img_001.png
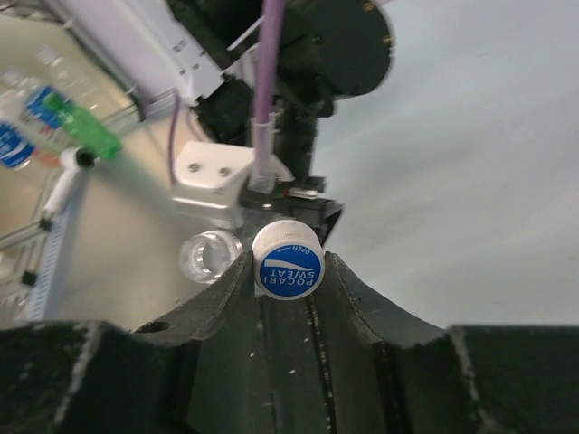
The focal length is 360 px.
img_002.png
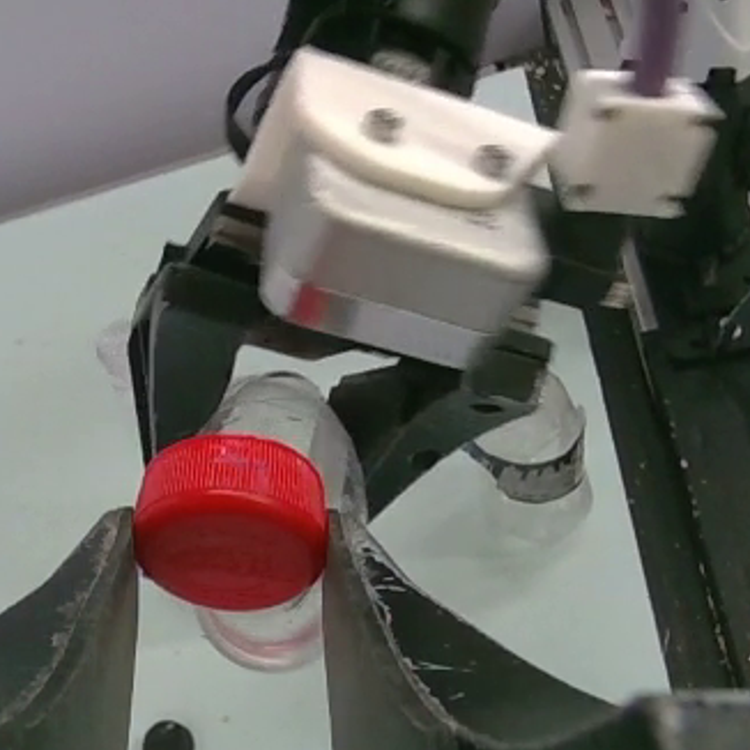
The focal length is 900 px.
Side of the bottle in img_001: left.
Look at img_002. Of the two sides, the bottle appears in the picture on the right.
